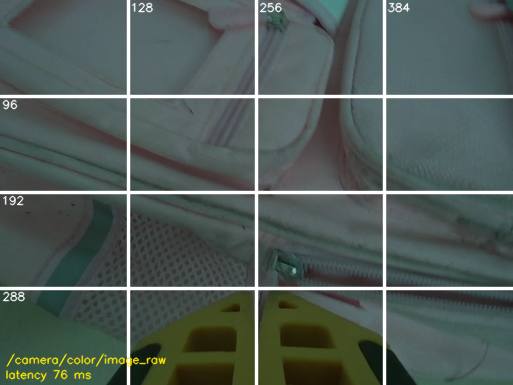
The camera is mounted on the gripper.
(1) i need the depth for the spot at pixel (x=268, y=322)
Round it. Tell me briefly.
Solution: Depth: 7 cm.
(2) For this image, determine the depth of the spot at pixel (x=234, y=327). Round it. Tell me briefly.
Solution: Estimated at 7 cm.
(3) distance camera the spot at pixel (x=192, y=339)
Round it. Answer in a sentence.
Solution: It's about 7 cm away.
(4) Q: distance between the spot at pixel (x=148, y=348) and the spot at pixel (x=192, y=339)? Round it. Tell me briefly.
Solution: Around 1 cm, point to point.
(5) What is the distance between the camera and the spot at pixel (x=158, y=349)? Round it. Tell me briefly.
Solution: Estimated at 6 cm.
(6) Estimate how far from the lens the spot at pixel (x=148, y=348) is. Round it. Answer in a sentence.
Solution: It's roughly 6 cm from the lens.
